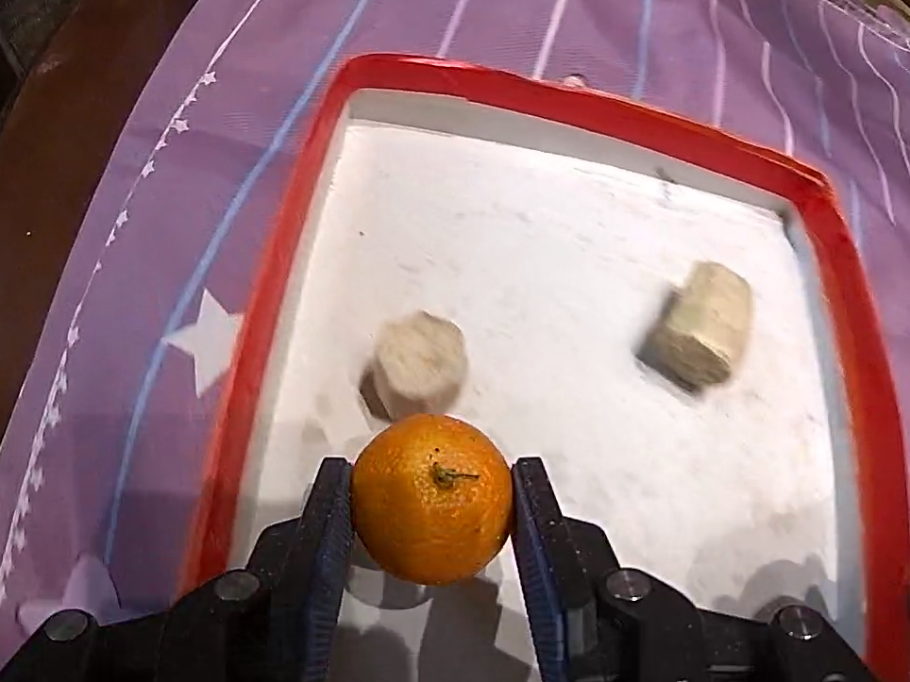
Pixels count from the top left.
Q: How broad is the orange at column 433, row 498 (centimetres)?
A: 3.1
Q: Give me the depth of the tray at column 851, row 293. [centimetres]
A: 17.9
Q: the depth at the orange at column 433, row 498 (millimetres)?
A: 103
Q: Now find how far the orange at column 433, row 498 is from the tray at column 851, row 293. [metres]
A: 0.182
